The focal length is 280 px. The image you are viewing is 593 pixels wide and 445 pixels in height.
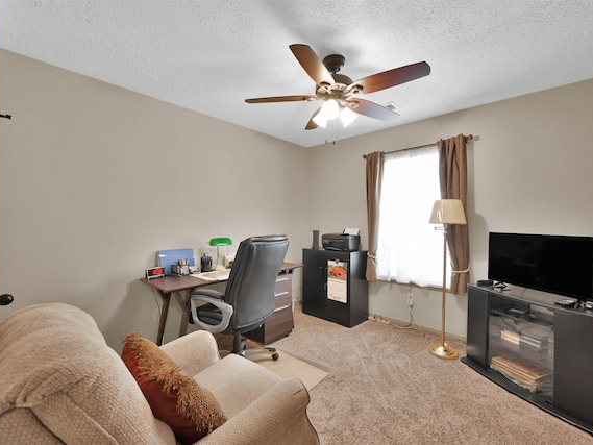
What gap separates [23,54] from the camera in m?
2.15

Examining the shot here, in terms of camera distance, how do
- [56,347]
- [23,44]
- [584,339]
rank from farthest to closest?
[23,44] > [584,339] > [56,347]

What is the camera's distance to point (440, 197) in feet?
9.77

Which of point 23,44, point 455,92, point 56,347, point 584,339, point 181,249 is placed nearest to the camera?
point 56,347

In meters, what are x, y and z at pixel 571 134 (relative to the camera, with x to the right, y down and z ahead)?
(2.35, -0.75, 2.30)

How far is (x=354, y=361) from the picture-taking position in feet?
8.44

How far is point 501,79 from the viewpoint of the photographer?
2.29m

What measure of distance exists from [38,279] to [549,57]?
4.13 metres

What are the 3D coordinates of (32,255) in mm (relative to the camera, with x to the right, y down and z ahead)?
(-1966, 250, 2209)

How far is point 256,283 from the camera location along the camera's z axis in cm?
226

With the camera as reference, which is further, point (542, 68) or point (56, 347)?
point (542, 68)

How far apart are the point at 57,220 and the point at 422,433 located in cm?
302

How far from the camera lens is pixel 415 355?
263 cm

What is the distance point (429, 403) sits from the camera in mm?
1952

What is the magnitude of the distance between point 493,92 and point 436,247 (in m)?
1.59

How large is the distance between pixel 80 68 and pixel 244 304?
227 cm

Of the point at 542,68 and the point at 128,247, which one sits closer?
the point at 542,68

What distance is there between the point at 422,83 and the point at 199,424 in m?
2.76

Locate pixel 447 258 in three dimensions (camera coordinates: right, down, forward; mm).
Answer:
(1632, 392, 2968)

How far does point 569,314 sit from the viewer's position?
5.81ft

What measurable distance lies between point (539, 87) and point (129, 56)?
11.0ft

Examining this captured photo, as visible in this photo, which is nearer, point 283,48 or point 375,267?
point 283,48

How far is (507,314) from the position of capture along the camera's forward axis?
2.25 m
